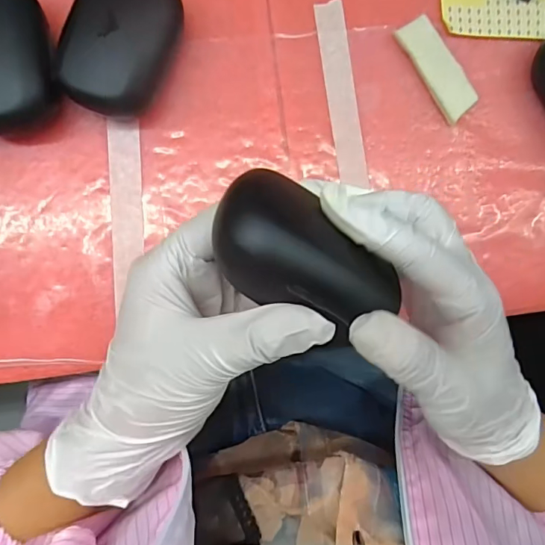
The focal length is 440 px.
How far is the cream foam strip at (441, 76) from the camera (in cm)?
29.2
